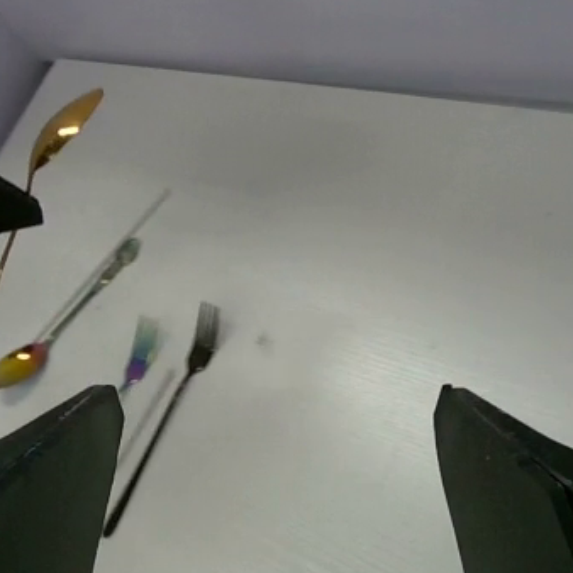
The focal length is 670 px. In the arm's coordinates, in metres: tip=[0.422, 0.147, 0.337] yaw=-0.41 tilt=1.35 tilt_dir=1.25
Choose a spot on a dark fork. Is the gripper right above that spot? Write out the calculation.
Dark fork: pixel (205, 339)
Where the gripper would land: (493, 563)
Offset right in the picture ≈ -0.214 m
Offset up in the picture ≈ 0.193 m
Picture right, in the arm's axes = (cos(yaw), sin(yaw)) = (cos(-0.41), sin(-0.41)) = (0.917, -0.399)
Picture up, in the arm's axes = (-sin(yaw), cos(yaw)) = (0.399, 0.917)
Move = offset right * picture right + offset up * picture up = -0.214 * (0.917, -0.399) + 0.193 * (0.399, 0.917) = (-0.119, 0.262) m
Target = tip + move = (0.422, 0.147) + (-0.119, 0.262) = (0.303, 0.409) m
Distance to move = sqrt((-0.119)^2 + 0.262^2) = 0.288 m
Lined up (within 0.02 m)? 0.288 >= 0.02, so no
